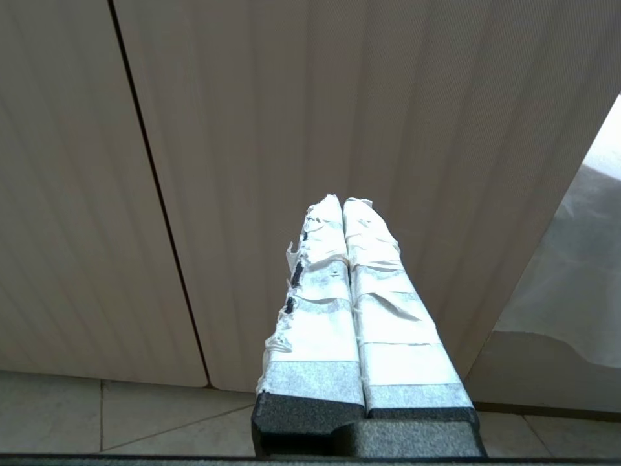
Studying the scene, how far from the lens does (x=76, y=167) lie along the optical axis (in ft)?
1.360

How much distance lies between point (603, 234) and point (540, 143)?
170 millimetres

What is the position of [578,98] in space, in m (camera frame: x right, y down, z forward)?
(0.221, -0.111, 0.349)

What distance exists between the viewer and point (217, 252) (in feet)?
1.598

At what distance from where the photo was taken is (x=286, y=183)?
0.418 meters

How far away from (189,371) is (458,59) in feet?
1.902

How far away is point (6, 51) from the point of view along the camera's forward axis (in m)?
0.341

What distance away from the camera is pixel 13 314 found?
592 mm

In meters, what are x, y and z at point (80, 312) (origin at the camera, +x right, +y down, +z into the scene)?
(-0.320, 0.111, 0.578)

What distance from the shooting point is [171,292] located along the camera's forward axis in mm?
537

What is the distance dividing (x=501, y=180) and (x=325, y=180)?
0.553 ft

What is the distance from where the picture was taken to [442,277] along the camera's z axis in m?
0.500

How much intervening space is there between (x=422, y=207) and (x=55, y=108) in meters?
0.355

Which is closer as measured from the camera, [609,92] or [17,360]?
[609,92]

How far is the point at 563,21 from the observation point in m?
0.310

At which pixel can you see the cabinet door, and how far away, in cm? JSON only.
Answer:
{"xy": [280, 116], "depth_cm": 37.0}

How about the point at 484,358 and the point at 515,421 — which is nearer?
the point at 484,358

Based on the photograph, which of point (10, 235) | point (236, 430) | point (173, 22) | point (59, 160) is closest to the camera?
point (173, 22)
